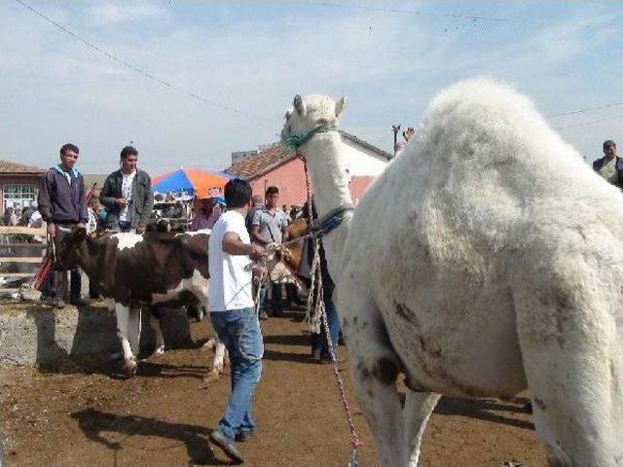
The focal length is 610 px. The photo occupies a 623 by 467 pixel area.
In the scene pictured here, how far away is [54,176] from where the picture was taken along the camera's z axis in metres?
8.59

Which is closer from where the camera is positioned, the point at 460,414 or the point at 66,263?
the point at 460,414

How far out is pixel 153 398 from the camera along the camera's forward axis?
7312mm

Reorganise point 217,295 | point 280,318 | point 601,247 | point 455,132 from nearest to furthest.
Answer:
point 601,247 < point 455,132 < point 217,295 < point 280,318

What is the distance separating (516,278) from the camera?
2.21 m

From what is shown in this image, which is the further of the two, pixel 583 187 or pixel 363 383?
pixel 363 383

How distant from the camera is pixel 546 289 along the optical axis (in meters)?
2.10

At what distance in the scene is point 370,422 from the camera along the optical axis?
320 cm

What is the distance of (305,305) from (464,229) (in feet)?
38.3

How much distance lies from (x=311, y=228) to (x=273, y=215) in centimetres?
702

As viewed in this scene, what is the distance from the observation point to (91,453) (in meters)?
5.71

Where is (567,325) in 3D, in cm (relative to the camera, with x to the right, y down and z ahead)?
(87, 31, 206)

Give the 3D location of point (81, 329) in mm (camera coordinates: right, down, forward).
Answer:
(-3371, 1404, 8898)

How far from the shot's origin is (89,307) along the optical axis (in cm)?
905

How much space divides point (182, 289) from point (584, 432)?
23.3ft

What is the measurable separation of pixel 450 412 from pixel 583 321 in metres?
4.82

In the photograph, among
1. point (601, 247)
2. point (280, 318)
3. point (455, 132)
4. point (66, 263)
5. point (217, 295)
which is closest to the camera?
point (601, 247)

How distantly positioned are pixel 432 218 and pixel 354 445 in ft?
7.48

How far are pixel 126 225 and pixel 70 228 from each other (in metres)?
0.84

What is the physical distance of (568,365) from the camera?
2055 mm

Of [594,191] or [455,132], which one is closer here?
[594,191]

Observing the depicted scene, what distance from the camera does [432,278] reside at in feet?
8.18

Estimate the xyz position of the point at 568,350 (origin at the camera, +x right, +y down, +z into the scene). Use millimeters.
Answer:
(870, 396, 2053)
